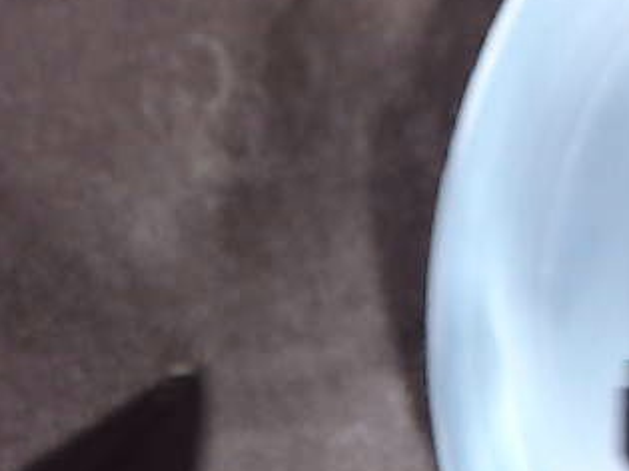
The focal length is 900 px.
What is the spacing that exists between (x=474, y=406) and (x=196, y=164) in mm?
61

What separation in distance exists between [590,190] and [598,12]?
30 millimetres

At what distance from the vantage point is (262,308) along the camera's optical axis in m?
0.15

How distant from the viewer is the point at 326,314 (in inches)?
6.01

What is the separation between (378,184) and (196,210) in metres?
0.03

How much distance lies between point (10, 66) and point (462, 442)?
0.10 meters

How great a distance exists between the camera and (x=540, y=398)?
6.08 inches

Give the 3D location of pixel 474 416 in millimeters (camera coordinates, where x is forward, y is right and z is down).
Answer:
(153, 27, 31)

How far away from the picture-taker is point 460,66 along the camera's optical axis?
0.15m

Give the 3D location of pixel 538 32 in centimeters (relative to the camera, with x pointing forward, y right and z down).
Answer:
(14.4, 3.6, -3.3)

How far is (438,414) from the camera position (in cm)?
15.0

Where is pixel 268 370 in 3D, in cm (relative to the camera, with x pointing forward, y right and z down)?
(15.2, -0.7, 2.2)

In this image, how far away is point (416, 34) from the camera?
0.15 metres

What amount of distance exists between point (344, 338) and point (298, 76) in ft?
0.15

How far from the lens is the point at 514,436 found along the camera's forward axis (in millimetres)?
154

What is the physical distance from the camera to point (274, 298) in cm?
15.2

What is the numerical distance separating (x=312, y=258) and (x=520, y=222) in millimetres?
36

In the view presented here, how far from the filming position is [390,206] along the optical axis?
0.502 ft
